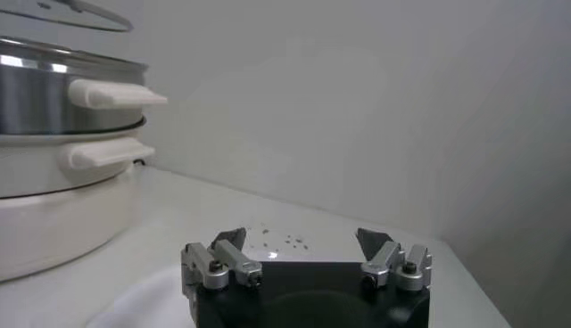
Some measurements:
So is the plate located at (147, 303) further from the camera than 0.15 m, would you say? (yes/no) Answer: yes
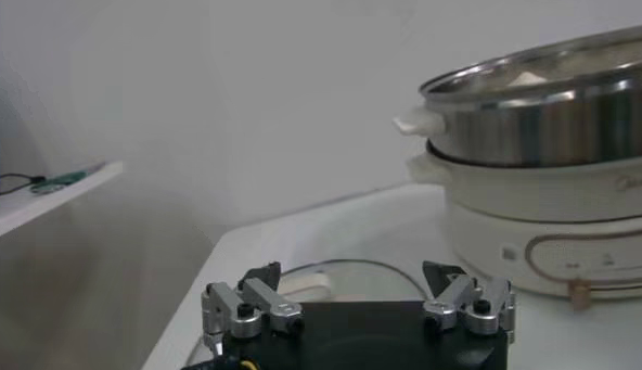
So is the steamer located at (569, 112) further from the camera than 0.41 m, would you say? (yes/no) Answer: no
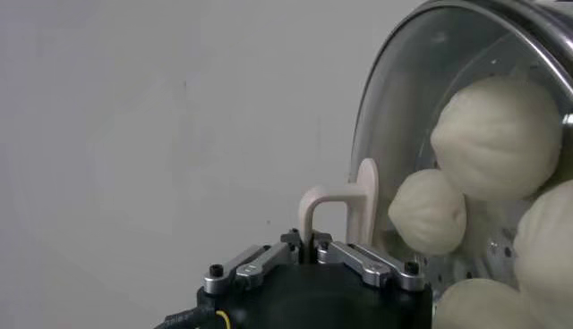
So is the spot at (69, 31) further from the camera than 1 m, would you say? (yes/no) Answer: no
